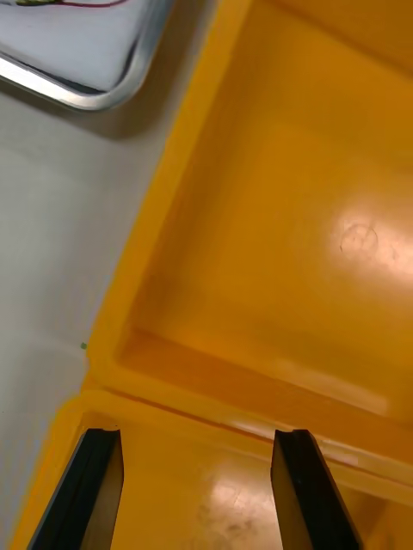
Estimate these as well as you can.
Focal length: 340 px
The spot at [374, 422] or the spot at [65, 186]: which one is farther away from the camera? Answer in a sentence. The spot at [374, 422] sits farther back.
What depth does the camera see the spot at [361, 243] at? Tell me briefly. About 27.8 centimetres from the camera.
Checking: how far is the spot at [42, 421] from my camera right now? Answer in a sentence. That's 28.5 centimetres.
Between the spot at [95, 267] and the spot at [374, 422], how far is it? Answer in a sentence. I'd say 27.2 centimetres.
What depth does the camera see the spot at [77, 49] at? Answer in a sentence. It's about 23.7 centimetres away.
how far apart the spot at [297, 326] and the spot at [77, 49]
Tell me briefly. Somewhere around 26.7 centimetres.
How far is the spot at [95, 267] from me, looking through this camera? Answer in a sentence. The camera is 26.7 centimetres from the spot at [95, 267].
